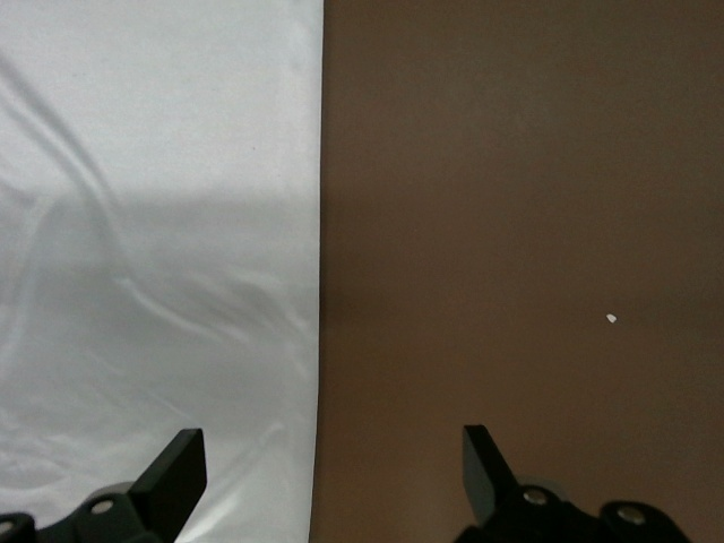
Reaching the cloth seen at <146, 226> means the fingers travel 201 mm to the left, 74 mm up and 276 mm forward.
